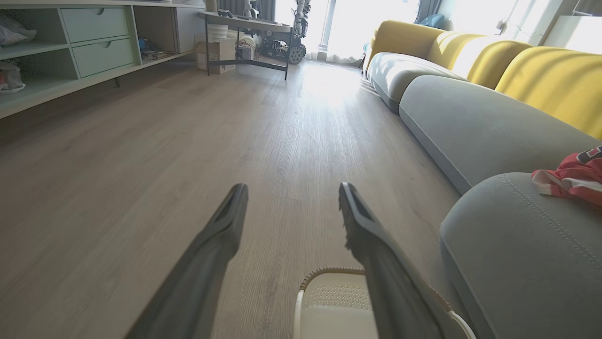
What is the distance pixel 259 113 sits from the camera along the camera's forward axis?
1502 mm

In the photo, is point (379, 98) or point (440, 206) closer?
point (440, 206)

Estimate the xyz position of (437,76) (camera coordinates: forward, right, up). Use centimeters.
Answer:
(152.0, 92.8, 57.8)

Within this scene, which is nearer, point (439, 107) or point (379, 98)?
point (439, 107)

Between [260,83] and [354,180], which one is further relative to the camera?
[260,83]

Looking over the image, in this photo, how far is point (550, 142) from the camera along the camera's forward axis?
2.307 feet

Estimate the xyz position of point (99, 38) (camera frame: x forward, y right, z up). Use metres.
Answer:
(1.133, -1.022, 0.635)

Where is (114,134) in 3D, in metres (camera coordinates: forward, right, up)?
(1.049, -0.859, 0.129)

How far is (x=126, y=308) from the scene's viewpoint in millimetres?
476

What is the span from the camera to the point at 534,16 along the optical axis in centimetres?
169.4

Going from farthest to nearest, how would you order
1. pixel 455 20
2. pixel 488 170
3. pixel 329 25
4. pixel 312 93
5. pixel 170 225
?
pixel 329 25, pixel 455 20, pixel 312 93, pixel 488 170, pixel 170 225

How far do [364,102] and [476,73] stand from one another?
34.29 inches

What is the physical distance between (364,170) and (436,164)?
18.12 inches

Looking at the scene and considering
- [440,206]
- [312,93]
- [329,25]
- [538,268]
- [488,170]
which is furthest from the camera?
[329,25]

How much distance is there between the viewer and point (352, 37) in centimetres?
365.2

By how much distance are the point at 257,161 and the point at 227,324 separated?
64.3cm

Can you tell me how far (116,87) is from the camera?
1545 millimetres

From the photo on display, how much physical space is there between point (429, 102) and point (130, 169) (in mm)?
1507

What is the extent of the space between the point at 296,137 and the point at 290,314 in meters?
0.902

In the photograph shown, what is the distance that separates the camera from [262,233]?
693 millimetres

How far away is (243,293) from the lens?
535 millimetres

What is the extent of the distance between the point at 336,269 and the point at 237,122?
3.575ft

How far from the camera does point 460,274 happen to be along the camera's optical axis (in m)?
0.537
